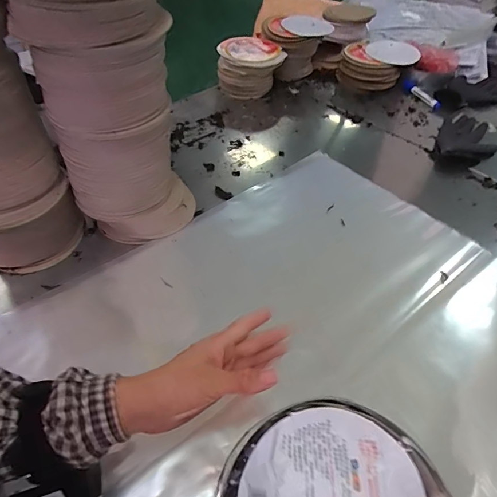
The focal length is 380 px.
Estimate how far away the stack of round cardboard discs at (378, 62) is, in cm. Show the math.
Endpoints: (338, 63), (420, 59)
True size ≈ 22.0 cm
Size in pixels = √((420 - 338)² + (63 - 59)²) = 82 px
Distance = focal length × true size / size in pixels = 380 × 22.0 / 82 = 102.0 cm
